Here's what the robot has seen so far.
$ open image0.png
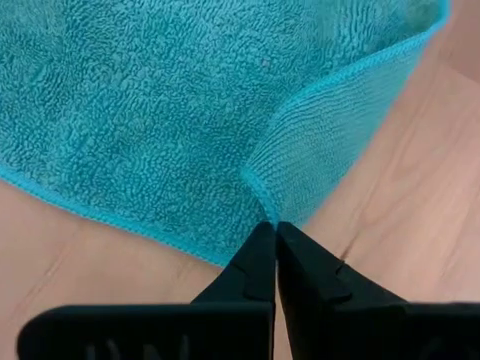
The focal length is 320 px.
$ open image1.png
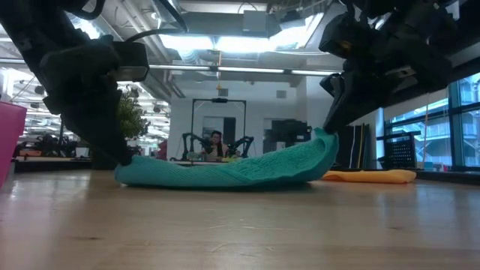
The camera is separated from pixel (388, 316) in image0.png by 0.039 metres.
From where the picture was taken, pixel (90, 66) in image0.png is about 0.144 metres away.
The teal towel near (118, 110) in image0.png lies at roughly 0.141 metres from the camera.
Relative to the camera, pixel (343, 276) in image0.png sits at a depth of 0.067 metres.
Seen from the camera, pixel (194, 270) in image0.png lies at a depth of 0.130 metres.
